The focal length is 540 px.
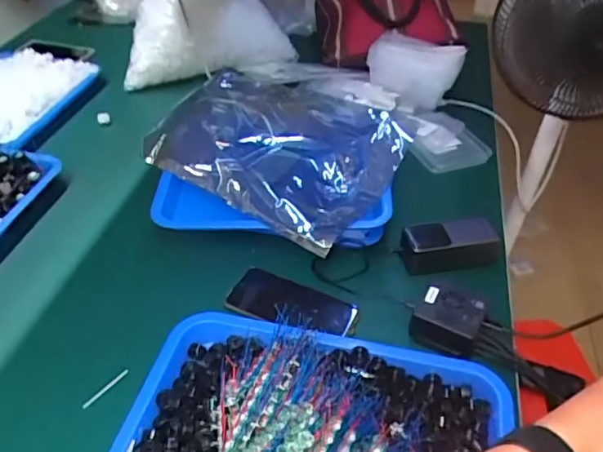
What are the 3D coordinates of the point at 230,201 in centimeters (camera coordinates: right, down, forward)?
(-9.8, -3.4, 74.3)

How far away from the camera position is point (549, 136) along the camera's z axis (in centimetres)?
106.3

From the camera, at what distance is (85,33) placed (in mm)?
1163

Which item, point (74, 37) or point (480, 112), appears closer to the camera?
point (480, 112)

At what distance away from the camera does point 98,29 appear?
115.4 centimetres

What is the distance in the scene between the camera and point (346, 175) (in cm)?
77.3

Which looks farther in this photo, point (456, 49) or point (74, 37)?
point (74, 37)

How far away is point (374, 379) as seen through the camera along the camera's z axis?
603 millimetres

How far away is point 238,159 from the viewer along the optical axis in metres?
0.779

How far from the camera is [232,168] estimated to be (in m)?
0.788

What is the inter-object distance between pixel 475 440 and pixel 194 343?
325mm

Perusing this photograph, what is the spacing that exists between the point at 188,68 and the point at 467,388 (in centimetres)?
71.7

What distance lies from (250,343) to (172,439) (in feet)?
0.454

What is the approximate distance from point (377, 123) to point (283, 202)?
191 millimetres

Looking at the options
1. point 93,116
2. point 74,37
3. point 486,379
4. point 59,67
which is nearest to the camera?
point 486,379

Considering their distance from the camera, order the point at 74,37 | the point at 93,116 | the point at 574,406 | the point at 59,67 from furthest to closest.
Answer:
the point at 74,37 > the point at 59,67 > the point at 93,116 > the point at 574,406

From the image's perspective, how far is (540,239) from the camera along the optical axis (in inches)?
72.35

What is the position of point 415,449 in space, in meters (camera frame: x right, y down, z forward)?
(0.110, 0.215, 0.522)

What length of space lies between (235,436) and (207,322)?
0.567 feet

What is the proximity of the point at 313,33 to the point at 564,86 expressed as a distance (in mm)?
536

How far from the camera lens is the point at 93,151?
81.1 cm

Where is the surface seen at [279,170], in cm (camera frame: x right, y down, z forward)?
(-3.0, -7.8, 76.5)

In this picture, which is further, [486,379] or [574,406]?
[486,379]
